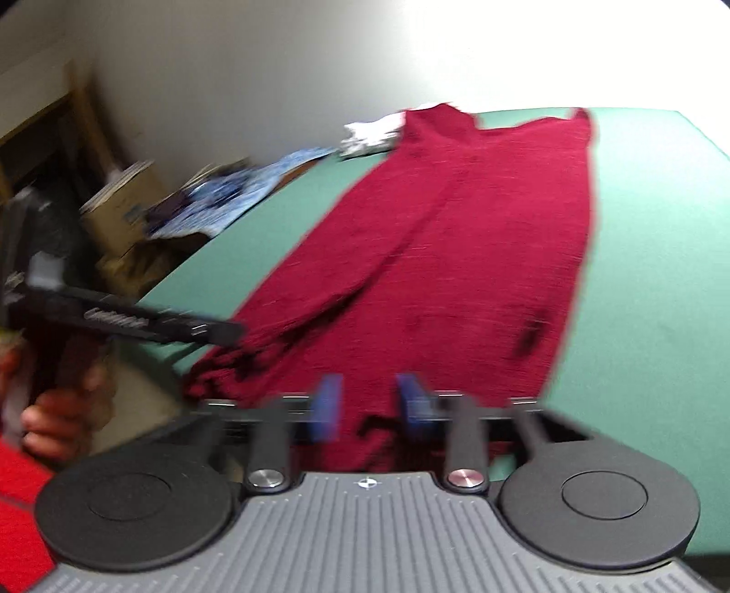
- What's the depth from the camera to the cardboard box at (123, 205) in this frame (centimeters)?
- 102.7 cm or so.
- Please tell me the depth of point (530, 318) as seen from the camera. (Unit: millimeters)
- Estimated at 166 mm.
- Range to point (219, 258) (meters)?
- It's roughly 0.426 m from the lens.
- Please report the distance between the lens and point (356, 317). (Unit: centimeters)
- It's roughly 19.8 cm from the lens.
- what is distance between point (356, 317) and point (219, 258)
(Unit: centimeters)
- They're about 30.5 cm apart.
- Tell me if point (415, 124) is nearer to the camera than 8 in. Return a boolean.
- False
